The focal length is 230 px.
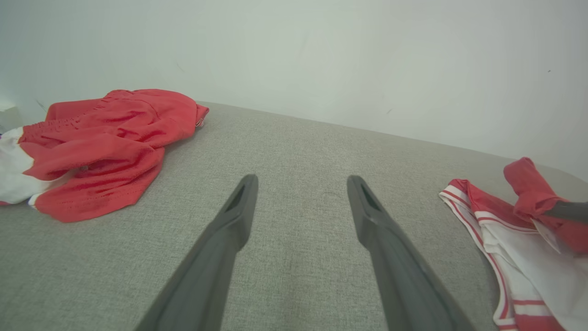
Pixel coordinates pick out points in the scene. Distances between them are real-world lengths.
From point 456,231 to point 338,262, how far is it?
150 millimetres

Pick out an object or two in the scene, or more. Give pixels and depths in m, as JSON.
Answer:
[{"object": "garment", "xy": [519, 248], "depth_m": 0.206}]

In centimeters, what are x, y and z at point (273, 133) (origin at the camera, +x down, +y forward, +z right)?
(-6.6, 35.1, -3.4)

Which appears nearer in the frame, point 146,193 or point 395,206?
point 146,193

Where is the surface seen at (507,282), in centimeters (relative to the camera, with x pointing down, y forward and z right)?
(10.2, 19.5, 20.0)

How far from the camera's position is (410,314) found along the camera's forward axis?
55mm

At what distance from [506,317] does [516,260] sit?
0.056 metres

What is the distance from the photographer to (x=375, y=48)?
52.9cm

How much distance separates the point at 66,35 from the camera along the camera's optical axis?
51.9cm

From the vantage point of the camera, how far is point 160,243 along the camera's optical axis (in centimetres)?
17.9

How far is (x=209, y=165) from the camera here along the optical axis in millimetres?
262

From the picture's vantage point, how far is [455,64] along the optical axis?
541 mm

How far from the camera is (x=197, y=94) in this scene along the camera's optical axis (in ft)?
1.959

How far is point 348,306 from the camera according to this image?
6.48 inches

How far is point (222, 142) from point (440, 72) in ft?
1.896

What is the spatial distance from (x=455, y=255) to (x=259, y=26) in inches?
22.65

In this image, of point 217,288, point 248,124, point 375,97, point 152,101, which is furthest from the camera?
point 375,97

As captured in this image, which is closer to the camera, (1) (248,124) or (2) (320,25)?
(1) (248,124)
